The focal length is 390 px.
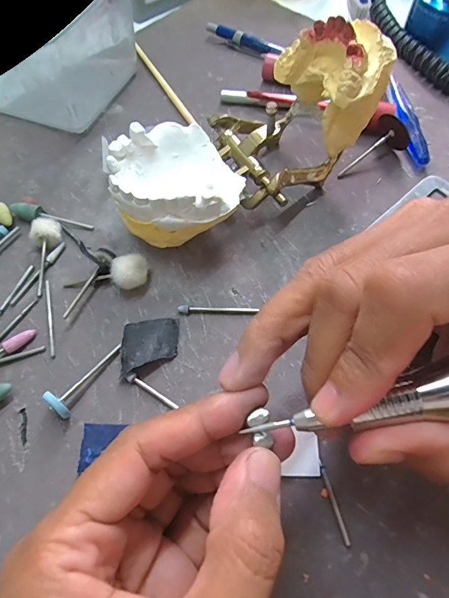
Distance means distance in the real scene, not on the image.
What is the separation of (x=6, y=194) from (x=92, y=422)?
15.2 centimetres

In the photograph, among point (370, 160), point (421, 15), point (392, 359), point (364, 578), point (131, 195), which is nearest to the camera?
point (392, 359)

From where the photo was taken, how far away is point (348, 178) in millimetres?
247

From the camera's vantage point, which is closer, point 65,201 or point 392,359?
point 392,359

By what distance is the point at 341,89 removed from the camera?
0.619 feet

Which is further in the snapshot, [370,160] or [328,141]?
[370,160]

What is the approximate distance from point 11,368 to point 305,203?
0.606 ft

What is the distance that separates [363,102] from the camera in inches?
7.56

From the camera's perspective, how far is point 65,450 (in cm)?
17.3

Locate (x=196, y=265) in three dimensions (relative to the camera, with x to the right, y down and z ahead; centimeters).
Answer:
(-1.6, -1.9, 21.8)

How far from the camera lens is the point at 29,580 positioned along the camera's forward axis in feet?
0.332

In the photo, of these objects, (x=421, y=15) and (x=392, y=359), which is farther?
(x=421, y=15)

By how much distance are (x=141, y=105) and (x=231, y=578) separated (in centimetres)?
28.6

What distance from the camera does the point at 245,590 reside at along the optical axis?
0.309 ft

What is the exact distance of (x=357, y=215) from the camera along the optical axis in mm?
234

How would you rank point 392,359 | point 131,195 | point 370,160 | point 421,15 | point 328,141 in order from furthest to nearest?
1. point 421,15
2. point 370,160
3. point 328,141
4. point 131,195
5. point 392,359

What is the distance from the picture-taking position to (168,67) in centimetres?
29.9

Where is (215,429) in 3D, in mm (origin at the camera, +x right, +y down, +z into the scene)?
(-3, 41, 124)

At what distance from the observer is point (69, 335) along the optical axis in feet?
0.652

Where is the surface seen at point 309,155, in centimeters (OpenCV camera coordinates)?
(5.6, -9.4, 25.6)

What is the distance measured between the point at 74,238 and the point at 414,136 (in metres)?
0.220

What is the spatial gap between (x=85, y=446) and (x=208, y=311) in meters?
0.085

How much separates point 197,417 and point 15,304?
0.446 feet
